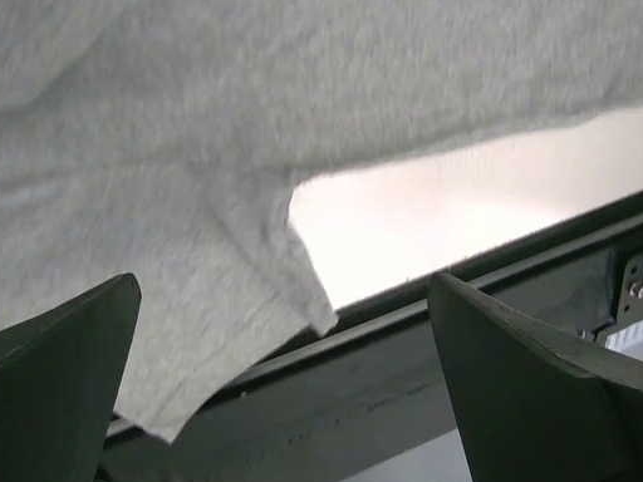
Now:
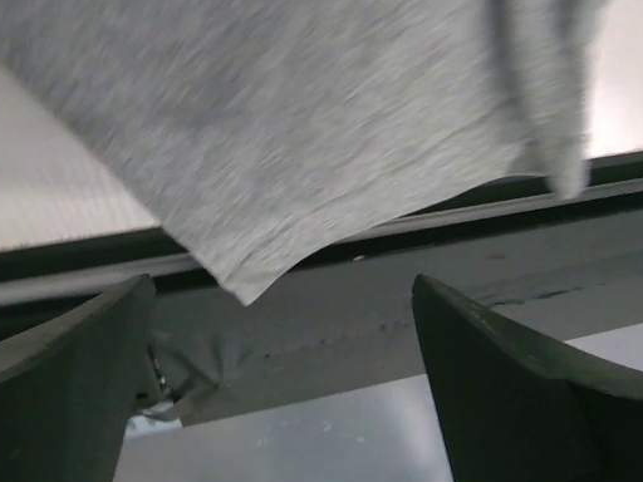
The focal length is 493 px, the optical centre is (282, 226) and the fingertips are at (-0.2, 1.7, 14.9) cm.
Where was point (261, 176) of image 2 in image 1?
[149, 359]
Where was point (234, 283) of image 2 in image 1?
[155, 428]
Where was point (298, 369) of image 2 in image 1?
out of view
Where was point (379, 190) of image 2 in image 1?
[231, 349]
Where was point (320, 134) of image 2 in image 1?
[175, 328]
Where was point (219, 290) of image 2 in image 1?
[147, 437]
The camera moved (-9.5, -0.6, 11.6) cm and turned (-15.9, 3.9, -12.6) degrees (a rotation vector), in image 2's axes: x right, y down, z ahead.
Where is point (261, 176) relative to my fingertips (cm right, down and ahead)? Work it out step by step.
Match in image 1: (149, 359)
Lens distortion: small
With the camera's turn undone = (149, 359) rotated by (15.9, -3.9, 12.6) degrees = (106, 186)
Shift in x = 106 − 261 = -155 px
Pixels from centre = 106 − 282 = -176 px
Depth = (focal length × move right − pixels from centre × move ahead) ÷ shift = (493 × (-9.5) − (-176) × 11.6) ÷ (-155) = (-4683.5 − (-2041.6)) ÷ (-155) = -2641.9 ÷ (-155) = 17.0 cm
Right of the camera = (x − centre x) × depth ÷ focal length = (261 − 282) × 17.0 ÷ 493 = -0.7 cm
Down from the camera = (y − centre y) × depth ÷ focal length = (176 − 226) × 17.0 ÷ 493 = -1.7 cm
From the fingertips = (right, down, depth) − fingertips = (-0.7, -1.7, 17.0) − (-0.2, 1.7, 14.9) = (-0.5, -3.4, 2.1) cm
Would the fingertips close on that exact spot? no
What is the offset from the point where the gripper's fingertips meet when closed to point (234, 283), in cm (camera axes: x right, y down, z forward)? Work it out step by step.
Match in image 1: (155, 428)
Lens distortion: small
With the camera's turn undone = (155, 428) rotated by (15.9, -3.9, 12.6) degrees = (103, 251)
Shift in x = 103 − 234 = -131 px
Pixels from centre = 103 − 282 = -179 px
Depth = (focal length × move right − pixels from centre × move ahead) ÷ shift = (493 × (-9.5) − (-179) × 11.6) ÷ (-131) = (-4683.5 − (-2076.4)) ÷ (-131) = -2607.1 ÷ (-131) = 19.9 cm
Right of the camera = (x − centre x) × depth ÷ focal length = (234 − 282) × 19.9 ÷ 493 = -1.9 cm
Down from the camera = (y − centre y) × depth ÷ focal length = (283 − 226) × 19.9 ÷ 493 = 2.3 cm
From the fingertips = (right, down, depth) − fingertips = (-1.9, 2.3, 19.9) − (-0.2, 1.7, 14.9) = (-1.7, 0.6, 5.0) cm
Would the fingertips close on that exact spot? no
